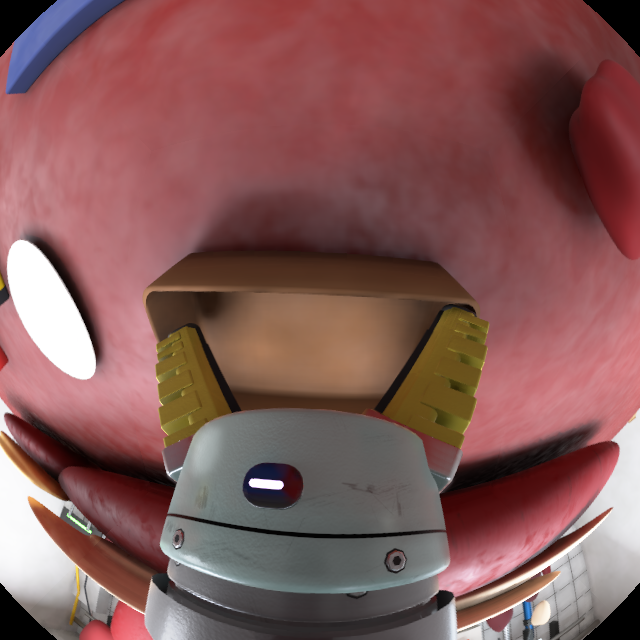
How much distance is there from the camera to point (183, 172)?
0.109 metres

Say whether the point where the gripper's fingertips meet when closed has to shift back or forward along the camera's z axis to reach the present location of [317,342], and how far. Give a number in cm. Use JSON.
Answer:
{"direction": "forward", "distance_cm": 4.9}

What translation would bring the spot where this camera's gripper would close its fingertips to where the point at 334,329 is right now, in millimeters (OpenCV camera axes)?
(10, -3, 43)

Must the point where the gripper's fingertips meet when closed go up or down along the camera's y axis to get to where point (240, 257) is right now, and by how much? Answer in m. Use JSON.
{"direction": "up", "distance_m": 0.042}

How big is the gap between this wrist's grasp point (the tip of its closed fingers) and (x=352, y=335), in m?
0.050

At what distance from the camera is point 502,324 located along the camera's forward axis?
0.527 ft

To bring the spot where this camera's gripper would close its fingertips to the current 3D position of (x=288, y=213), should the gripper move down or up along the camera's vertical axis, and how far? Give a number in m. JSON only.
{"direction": "up", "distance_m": 0.066}

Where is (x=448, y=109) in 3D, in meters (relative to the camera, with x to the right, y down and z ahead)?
(0.068, -0.112, 0.086)

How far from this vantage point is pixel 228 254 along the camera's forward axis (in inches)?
4.96

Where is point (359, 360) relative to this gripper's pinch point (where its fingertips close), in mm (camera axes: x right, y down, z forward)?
(29, 19, 57)

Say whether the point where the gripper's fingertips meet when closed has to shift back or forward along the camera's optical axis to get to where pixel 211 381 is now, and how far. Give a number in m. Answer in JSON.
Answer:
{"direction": "back", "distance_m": 0.039}

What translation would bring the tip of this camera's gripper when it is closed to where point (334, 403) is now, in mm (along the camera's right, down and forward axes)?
(13, 56, 71)

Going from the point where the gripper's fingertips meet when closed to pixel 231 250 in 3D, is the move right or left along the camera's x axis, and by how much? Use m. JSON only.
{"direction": "left", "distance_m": 0.051}

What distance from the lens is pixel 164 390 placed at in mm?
73

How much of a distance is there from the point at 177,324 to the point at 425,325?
15.5cm

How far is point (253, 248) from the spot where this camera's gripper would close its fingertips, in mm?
65

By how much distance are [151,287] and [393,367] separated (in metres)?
0.164

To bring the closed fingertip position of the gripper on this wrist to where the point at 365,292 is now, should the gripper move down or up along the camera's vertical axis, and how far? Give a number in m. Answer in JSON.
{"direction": "up", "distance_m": 0.020}

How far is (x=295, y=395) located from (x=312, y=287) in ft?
0.408

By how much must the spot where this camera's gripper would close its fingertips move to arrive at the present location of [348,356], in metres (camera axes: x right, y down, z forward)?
(0.021, 0.016, 0.055)
